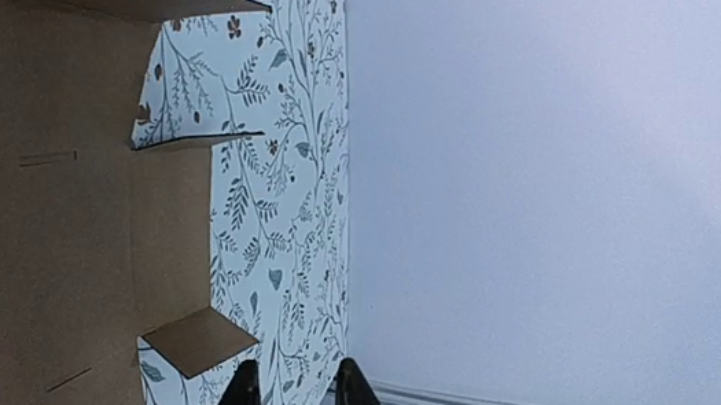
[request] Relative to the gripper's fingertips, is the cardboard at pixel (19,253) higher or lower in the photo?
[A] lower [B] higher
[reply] B
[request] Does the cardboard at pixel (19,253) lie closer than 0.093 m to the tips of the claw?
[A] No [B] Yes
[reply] A
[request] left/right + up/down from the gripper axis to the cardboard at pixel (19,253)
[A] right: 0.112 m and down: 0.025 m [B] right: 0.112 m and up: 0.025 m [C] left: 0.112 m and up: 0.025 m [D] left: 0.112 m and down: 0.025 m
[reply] D
